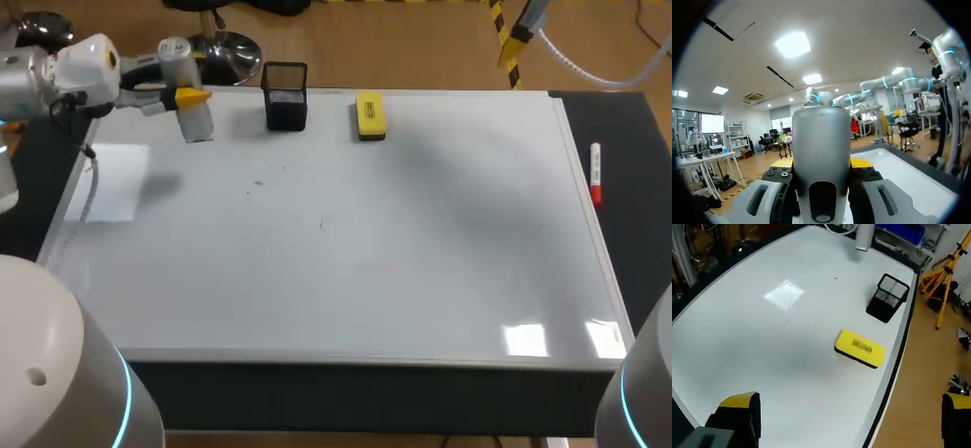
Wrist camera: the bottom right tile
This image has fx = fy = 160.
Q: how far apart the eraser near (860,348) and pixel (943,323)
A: 1.87 m
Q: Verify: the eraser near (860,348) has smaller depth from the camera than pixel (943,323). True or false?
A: true
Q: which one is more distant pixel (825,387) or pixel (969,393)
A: pixel (969,393)
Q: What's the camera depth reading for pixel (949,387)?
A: 1.13 m
